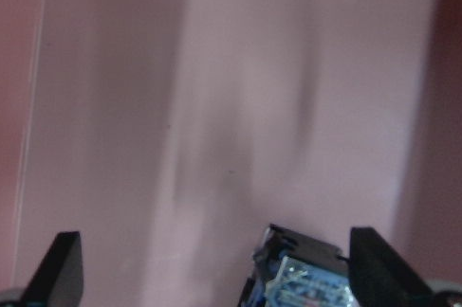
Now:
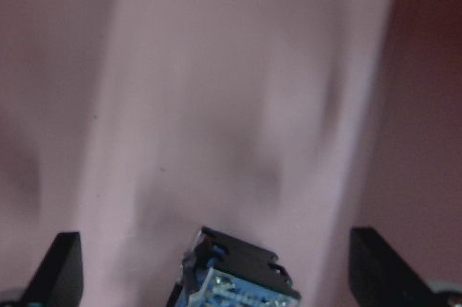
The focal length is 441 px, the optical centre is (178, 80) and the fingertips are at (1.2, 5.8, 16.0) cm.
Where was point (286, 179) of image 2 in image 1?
[346, 178]
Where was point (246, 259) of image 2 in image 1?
[314, 250]
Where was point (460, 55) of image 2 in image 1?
out of view
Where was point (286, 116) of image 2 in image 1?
[343, 117]
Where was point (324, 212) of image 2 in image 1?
[384, 208]
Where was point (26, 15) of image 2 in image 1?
[105, 38]
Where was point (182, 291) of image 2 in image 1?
[256, 282]
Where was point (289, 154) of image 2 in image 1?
[348, 154]
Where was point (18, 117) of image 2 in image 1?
[100, 131]
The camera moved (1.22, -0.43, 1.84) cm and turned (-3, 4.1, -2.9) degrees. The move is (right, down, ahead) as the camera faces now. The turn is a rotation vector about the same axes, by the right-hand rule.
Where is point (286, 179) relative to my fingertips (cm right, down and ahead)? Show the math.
Match in image 1: (346, 178)
Lens distortion: small
Corrected for the turn = (346, 178) rotated by (3, -4.1, 2.9) degrees = (305, 159)
Shift in y = 159 - 179 = -20 px
Pixels from centre = 159 - 80 = 79 px
Depth = (focal length × move down - pixels from centre × move ahead) / shift = (441 × (-0.43) - 79 × 1.84) / (-20) = (-189.63 - 145.36) / (-20) = -334.99 / (-20) = 16.7 cm
Right of the camera = (x - centre x) × depth / focal length = (286 - 178) × 16.7 / 441 = 4.1 cm
Down from the camera = (y - centre y) × depth / focal length = (179 - 80) × 16.7 / 441 = 3.7 cm
From the fingertips = (right, down, depth) - fingertips = (4.1, 3.7, 16.7) - (1.2, 5.8, 16.0) = (2.9, -2.1, 0.7) cm
Between the fingers? no
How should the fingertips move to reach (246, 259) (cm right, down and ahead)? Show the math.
Match in image 1: (314, 250)
Lens distortion: small
Corrected for the turn = (314, 250) rotated by (3, -4.1, 2.9) degrees = (270, 227)
Shift in y = 227 - 259 = -32 px
Pixels from centre = 227 - 80 = 147 px
Depth = (focal length × move down - pixels from centre × move ahead) / shift = (441 × (-0.43) - 147 × 1.84) / (-32) = (-189.63 - 270.48) / (-32) = -460.11 / (-32) = 14.4 cm
Right of the camera = (x - centre x) × depth / focal length = (246 - 178) × 14.4 / 441 = 2.2 cm
Down from the camera = (y - centre y) × depth / focal length = (259 - 80) × 14.4 / 441 = 5.8 cm
From the fingertips = (right, down, depth) - fingertips = (2.2, 5.8, 14.4) - (1.2, 5.8, 16.0) = (1.0, 0.0, -1.6) cm
Between the fingers? yes
